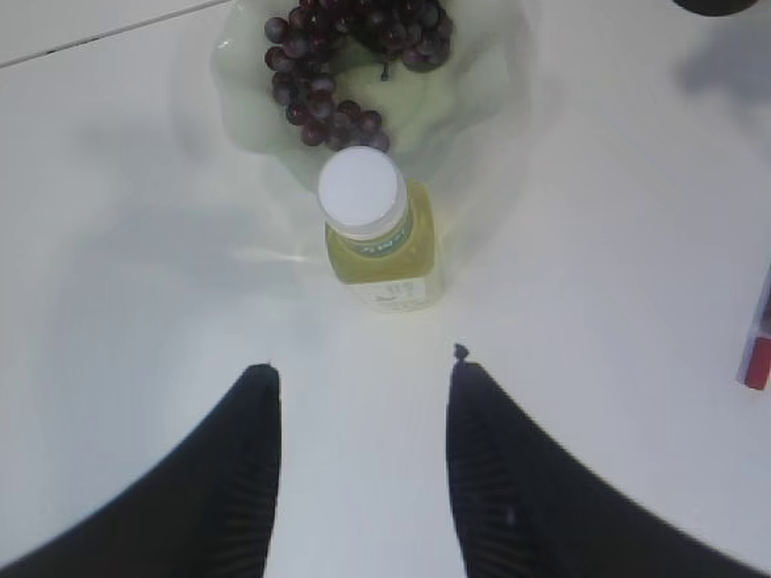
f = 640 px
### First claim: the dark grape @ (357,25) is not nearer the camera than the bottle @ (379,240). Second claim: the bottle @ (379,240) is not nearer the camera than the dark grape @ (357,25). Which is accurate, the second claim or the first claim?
the first claim

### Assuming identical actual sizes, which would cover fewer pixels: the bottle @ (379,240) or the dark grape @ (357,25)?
the dark grape

